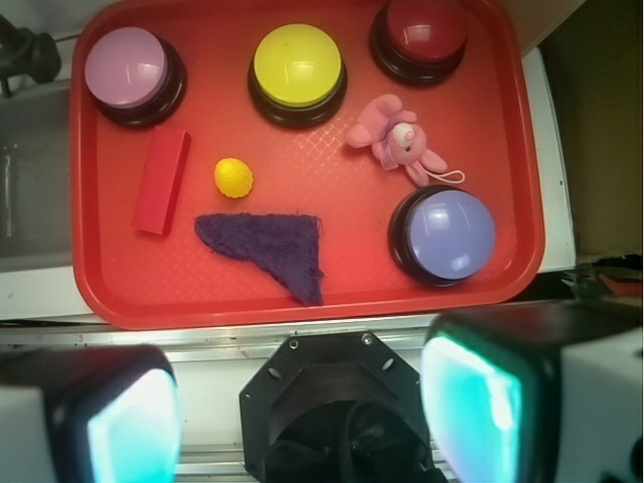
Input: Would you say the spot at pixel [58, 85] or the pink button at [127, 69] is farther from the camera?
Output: The spot at pixel [58, 85] is further away.
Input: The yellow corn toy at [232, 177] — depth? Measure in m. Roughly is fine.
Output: 0.28 m.
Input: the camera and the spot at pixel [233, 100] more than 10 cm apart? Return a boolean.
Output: true
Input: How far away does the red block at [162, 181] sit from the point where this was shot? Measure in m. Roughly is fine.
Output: 0.29 m, roughly.
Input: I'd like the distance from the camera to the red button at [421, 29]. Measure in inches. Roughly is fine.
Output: The red button at [421, 29] sits about 11 in away.
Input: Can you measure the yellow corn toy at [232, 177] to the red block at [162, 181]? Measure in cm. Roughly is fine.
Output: ~7 cm
